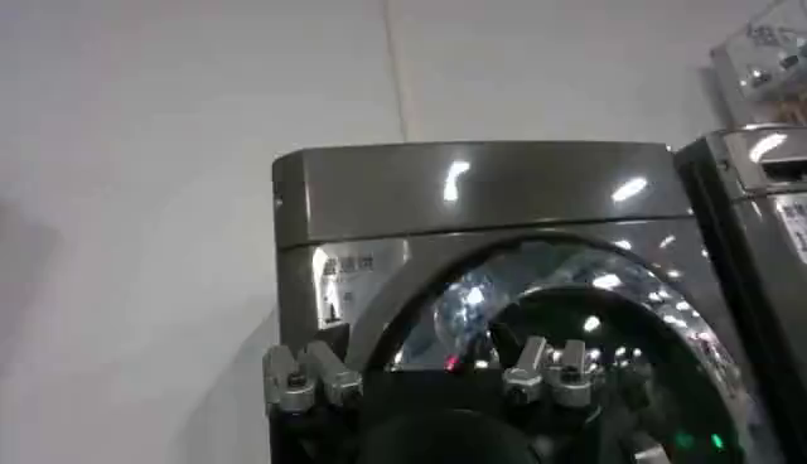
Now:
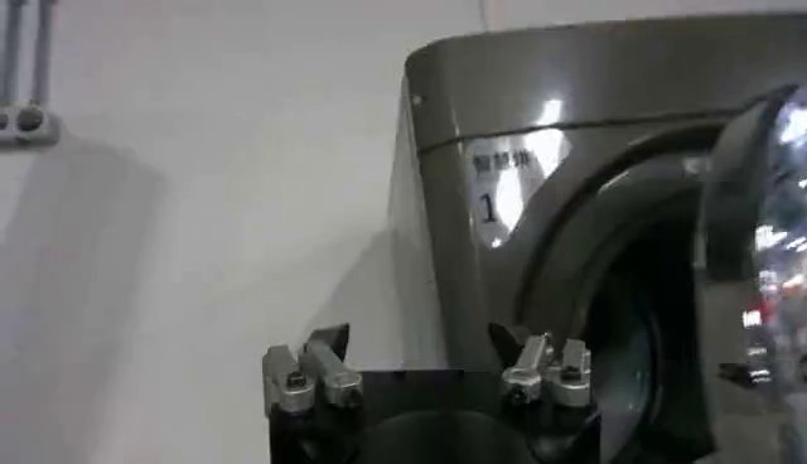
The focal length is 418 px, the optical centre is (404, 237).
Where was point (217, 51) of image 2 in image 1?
[132, 106]
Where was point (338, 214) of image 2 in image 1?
[244, 275]
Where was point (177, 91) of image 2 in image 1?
[83, 143]
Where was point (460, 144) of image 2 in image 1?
[311, 248]
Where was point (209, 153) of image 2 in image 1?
[112, 208]
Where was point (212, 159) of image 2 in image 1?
[114, 215]
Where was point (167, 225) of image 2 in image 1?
[54, 282]
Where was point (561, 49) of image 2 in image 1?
[412, 164]
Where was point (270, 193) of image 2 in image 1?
[174, 252]
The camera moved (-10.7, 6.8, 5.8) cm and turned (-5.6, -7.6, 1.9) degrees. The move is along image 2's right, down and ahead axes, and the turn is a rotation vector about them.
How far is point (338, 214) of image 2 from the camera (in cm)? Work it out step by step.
In image 1: (244, 275)
Lens distortion: small
With the camera's turn undone = (244, 275) rotated by (5.6, 7.6, -1.9) degrees = (306, 237)
Disparity in x = 306 - 338 = -32 px
Pixels from centre = 306 - 404 = -98 px
Depth = (focal length · move right - pixels from centre · move ahead) / disparity = (418 · (-10.7) - (-98) · 5.8) / (-32) = (-4472.6 - (-568.4)) / (-32) = -3904.2 / (-32) = 122.0 cm
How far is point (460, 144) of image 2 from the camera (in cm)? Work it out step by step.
In image 1: (311, 248)
Lens distortion: small
With the camera's turn undone = (311, 248) rotated by (5.6, 7.6, -1.9) degrees = (367, 209)
Disparity in x = 367 - 460 = -93 px
Pixels from centre = 367 - 404 = -37 px
Depth = (focal length · move right - pixels from centre · move ahead) / disparity = (418 · (-10.7) - (-37) · 5.8) / (-93) = (-4472.6 - (-214.6)) / (-93) = -4258 / (-93) = 45.8 cm
